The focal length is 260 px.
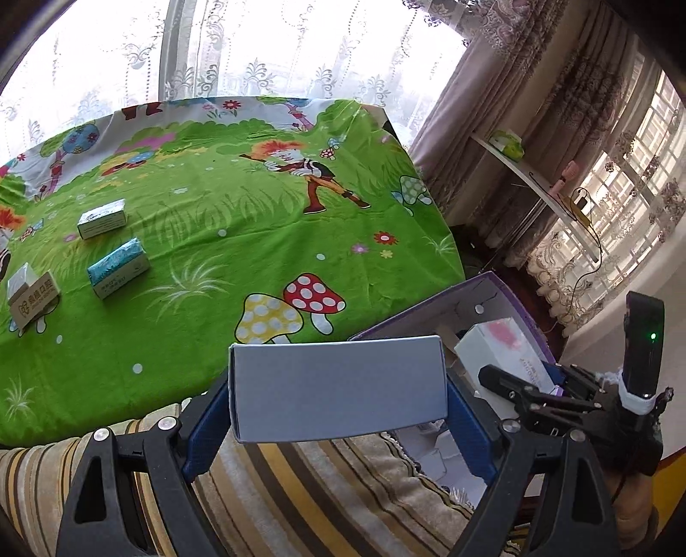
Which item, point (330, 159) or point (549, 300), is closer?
point (330, 159)

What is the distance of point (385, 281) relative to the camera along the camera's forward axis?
1.014 feet

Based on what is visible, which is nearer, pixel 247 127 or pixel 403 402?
pixel 403 402

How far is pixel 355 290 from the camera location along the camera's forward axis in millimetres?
289

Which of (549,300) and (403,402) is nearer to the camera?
(403,402)

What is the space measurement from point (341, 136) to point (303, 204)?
24.6 cm

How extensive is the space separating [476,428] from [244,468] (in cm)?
11.5

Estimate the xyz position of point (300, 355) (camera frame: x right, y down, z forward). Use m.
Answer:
(-0.013, 0.021, 0.090)

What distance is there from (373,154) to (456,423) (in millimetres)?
473

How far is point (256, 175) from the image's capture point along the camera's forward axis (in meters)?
0.375

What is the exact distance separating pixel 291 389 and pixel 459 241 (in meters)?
1.743

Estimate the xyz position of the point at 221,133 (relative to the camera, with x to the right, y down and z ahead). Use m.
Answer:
(-0.247, -0.344, 0.443)

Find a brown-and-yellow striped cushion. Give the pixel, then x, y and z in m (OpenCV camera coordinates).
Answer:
(300, 506), at (-0.019, 0.105, 0.100)

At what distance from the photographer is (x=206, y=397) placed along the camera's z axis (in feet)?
0.270

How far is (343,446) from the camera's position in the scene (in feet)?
0.463

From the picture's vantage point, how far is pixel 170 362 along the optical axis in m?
0.189

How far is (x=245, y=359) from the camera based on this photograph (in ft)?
0.282

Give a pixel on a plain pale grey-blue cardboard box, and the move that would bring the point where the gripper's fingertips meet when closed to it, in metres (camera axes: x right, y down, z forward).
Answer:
[336,388], offset (0.000, -0.003, -0.042)

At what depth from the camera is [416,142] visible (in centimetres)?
89.8
